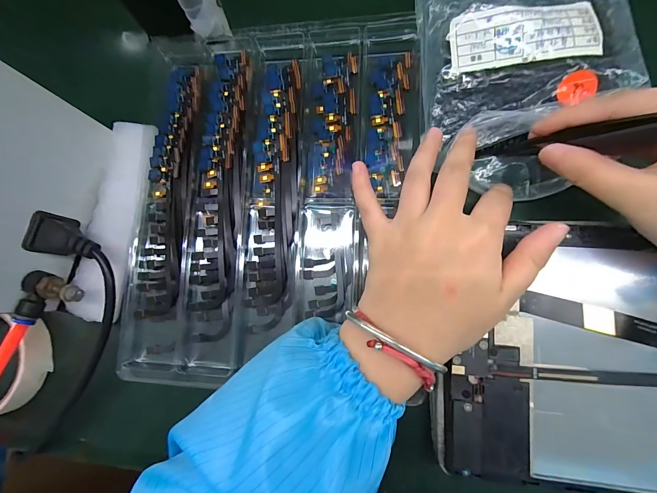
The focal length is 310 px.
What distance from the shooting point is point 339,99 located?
0.24 m

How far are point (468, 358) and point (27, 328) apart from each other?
0.30 metres

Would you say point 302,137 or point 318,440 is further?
point 302,137

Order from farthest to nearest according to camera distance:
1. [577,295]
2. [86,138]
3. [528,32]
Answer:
[86,138], [528,32], [577,295]

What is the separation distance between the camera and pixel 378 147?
232 mm

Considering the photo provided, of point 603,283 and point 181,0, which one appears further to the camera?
point 181,0

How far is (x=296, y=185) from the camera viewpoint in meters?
0.23

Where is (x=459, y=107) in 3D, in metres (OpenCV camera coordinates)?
(0.091, -0.098, 0.219)

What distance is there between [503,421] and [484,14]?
0.835ft

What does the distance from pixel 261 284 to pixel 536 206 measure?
0.655 feet

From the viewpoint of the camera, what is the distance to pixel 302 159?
0.750ft

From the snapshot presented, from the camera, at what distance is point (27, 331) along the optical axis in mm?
220

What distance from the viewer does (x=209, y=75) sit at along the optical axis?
0.790 feet

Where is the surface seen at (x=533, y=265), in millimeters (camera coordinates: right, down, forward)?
(106, 10, 161)

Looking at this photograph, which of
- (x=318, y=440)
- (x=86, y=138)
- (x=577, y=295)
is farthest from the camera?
(x=86, y=138)

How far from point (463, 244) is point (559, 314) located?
0.261 ft

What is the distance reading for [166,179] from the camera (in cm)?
23.8

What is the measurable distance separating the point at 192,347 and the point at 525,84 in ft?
0.99

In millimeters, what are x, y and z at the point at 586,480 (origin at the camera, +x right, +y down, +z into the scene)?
(143, 130, 171)

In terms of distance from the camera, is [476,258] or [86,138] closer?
[476,258]

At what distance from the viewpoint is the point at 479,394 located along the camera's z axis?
0.591 ft

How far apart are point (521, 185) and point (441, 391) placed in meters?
0.15

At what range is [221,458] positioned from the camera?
14.7 centimetres
